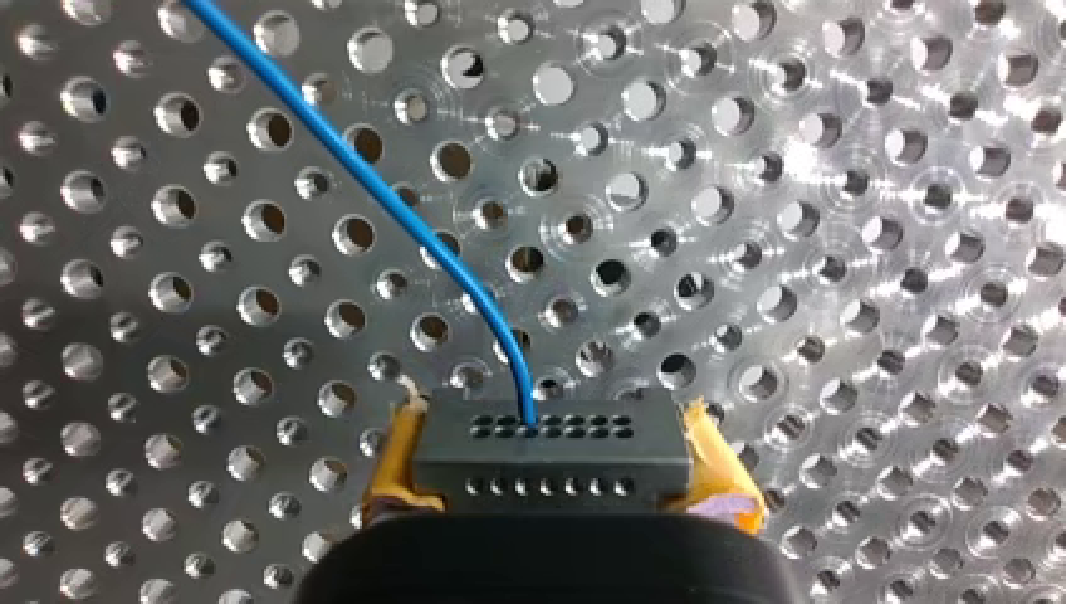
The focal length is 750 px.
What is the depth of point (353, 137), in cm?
17.1
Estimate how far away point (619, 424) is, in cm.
11.8
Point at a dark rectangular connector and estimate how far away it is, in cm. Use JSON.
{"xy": [602, 459], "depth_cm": 10.8}
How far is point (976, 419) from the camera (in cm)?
18.8
